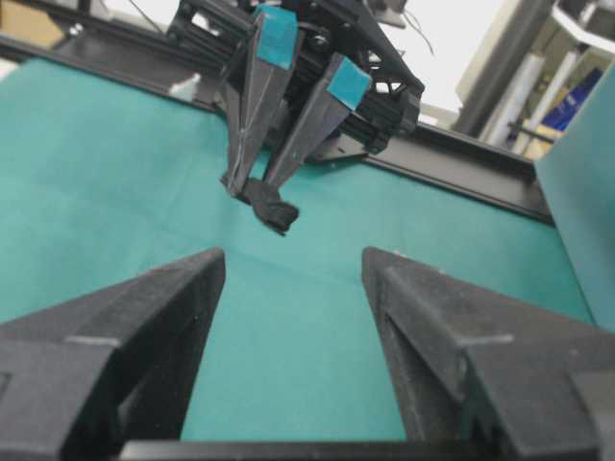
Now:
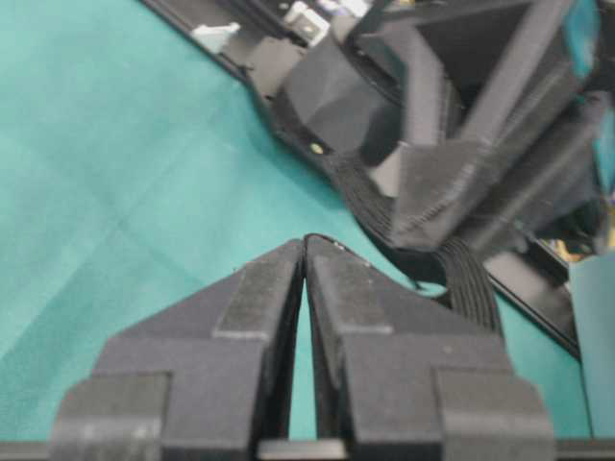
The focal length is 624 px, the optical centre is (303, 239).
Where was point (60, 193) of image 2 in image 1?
[116, 219]
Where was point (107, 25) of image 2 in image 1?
[108, 108]
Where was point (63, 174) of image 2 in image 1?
[114, 207]
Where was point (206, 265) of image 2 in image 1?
[228, 236]
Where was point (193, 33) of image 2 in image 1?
[170, 92]
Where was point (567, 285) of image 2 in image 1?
[539, 178]
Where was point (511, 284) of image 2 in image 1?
[484, 190]
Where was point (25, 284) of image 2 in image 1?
[115, 273]
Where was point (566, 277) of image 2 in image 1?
[534, 171]
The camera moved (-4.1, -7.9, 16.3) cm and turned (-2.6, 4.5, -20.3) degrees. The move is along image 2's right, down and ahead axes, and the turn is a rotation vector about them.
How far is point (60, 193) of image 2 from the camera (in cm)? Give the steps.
In image 1: (116, 219)
Lens distortion: small
With the camera's turn undone = (116, 219) rotated by (2.6, -4.5, 20.3) degrees = (86, 116)
Disparity in y = 116 - 193 = -77 px
Pixels from centre = 116 - 239 = -123 px
Depth = (focal length × move down - pixels from centre × move ahead) / disparity = (624 × (-7.9) - (-123) × 16.3) / (-77) = (-4929.6 - (-2004.9)) / (-77) = -2924.7 / (-77) = 38.0 cm
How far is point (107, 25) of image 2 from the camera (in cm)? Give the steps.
In image 1: (108, 108)
Lens distortion: small
With the camera's turn undone = (108, 108) rotated by (2.6, -4.5, 20.3) degrees = (116, 4)
Disparity in y = 4 - 25 = -21 px
Pixels from centre = 4 - 239 = -235 px
Depth = (focal length × move down - pixels from centre × move ahead) / disparity = (624 × (-7.9) - (-235) × 16.3) / (-21) = (-4929.6 - (-3830.5)) / (-21) = -1099.1 / (-21) = 52.3 cm
